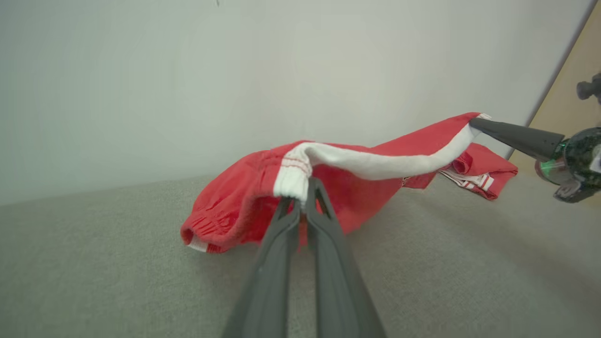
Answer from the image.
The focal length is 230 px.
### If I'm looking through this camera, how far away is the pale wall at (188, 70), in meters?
Close to 0.38 meters.

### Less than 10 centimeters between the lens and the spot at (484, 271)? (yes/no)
no

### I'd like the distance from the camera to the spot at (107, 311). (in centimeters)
I'd estimate 16 centimeters.

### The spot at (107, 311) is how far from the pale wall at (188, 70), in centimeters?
34 centimeters or so.

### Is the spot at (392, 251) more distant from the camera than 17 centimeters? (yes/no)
yes

